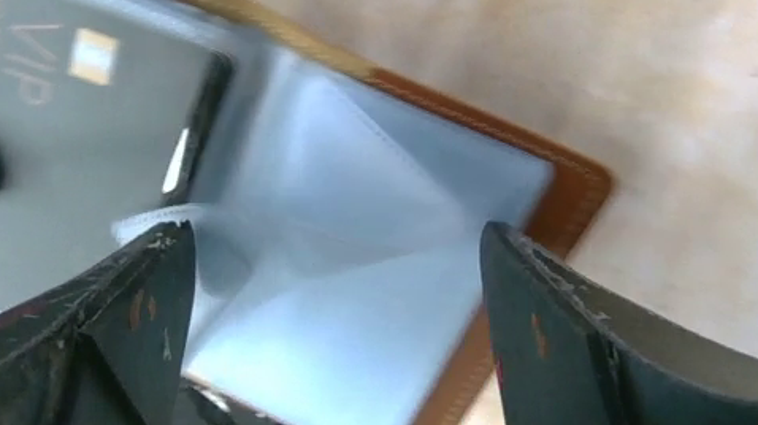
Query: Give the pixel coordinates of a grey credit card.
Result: (x=75, y=97)
